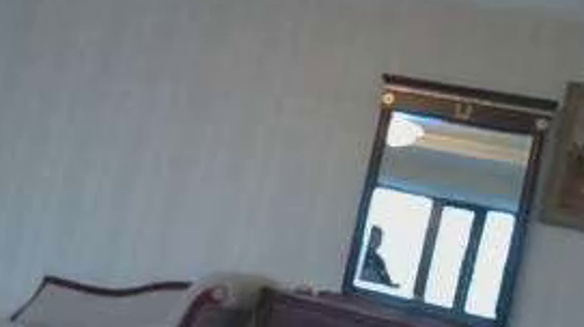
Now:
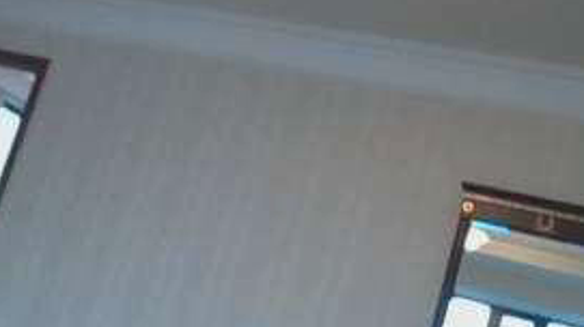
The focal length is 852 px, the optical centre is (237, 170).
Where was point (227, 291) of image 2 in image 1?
[158, 195]
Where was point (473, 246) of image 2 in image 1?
[394, 137]
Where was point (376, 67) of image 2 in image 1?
out of view
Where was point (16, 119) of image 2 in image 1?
out of view
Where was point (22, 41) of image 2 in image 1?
out of view
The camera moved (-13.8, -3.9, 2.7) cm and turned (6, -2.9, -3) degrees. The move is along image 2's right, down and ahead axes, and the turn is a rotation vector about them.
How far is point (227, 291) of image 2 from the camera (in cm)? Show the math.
Same point in image 1: (158, 195)
Lens distortion: small
Without the rotation = (158, 195) rotated by (-6, 2.9, 3) degrees = (197, 282)
Shift in x = 197 - 227 = -30 px
Pixels from centre = 197 - 237 = -40 px
Depth = (focal length · move right - pixels from centre · move ahead) / shift = (852 · (-13.8) - (-40) · 2.7) / (-30) = (-11757.6 - (-108)) / (-30) = -11649.6 / (-30) = 388.3 cm
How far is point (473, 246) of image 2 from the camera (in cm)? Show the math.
Same point in image 1: (394, 137)
Lens distortion: small
Without the rotation = (394, 137) rotated by (-6, 2.9, 3) degrees = (439, 236)
Shift in x = 439 - 473 = -34 px
Pixels from centre = 439 - 237 = 202 px
Depth = (focal length · move right - pixels from centre · move ahead) / shift = (852 · (-13.8) - 202 · 2.7) / (-34) = (-11757.6 - 545.4) / (-34) = -12303 / (-34) = 361.9 cm
